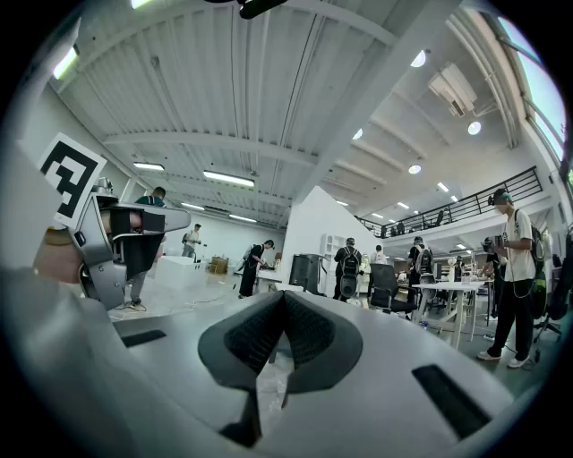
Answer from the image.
**Give me the depth of the surface at [198, 154]. Measure in feet. Number only.**
7.9

**Which is more close to camera, the surface at [313, 171] or the surface at [271, 178]?**
surface at [313, 171]

**What is the depth value of the surface at [239, 246] (feet)? Number only.**
18.3

